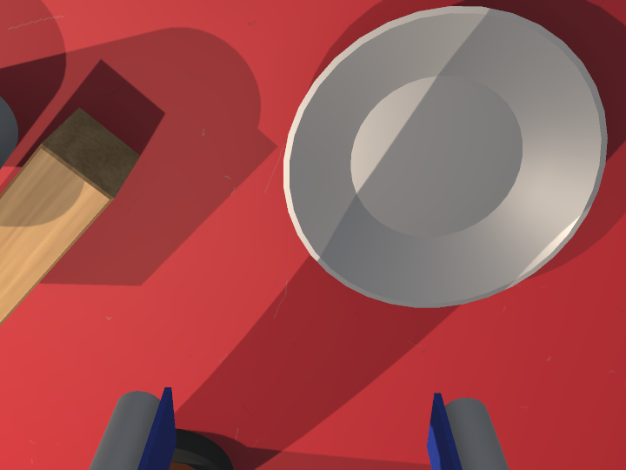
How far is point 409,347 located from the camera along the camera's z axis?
0.391m

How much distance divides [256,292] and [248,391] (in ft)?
0.260

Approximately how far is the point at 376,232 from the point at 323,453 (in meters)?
0.185

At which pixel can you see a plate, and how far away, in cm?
(445, 157), 32.4 cm

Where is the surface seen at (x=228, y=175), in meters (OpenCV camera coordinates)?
(-0.046, -0.032, 0.331)

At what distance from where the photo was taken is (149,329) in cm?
38.0

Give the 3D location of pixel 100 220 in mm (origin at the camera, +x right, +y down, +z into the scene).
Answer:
(-119, -8, 343)

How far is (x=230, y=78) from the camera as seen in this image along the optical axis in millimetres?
306

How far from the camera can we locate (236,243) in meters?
0.351

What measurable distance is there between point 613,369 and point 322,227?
227 millimetres

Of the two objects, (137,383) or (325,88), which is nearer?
(325,88)

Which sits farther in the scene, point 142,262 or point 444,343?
point 444,343

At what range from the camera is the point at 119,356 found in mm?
389

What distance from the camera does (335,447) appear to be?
433mm

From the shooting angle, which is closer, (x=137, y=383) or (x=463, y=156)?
(x=463, y=156)

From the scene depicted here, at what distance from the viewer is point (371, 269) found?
34.2 centimetres

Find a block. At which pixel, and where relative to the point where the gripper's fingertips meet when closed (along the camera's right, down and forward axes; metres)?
(56, 201), offset (-0.114, -0.053, 0.147)

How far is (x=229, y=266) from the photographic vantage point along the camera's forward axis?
1.178 ft

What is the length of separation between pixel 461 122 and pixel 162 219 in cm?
17.1
